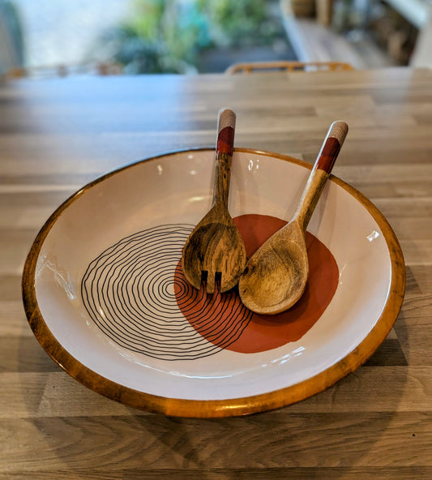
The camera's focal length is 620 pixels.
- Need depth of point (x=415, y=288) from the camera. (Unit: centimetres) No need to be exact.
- 68cm
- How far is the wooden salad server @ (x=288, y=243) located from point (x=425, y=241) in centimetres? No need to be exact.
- 20cm
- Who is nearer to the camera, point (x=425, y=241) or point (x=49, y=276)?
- point (x=49, y=276)
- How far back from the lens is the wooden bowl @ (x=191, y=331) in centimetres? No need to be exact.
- 60cm
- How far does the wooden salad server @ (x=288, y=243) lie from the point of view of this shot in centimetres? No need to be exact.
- 64cm
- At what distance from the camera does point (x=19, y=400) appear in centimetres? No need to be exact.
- 61cm
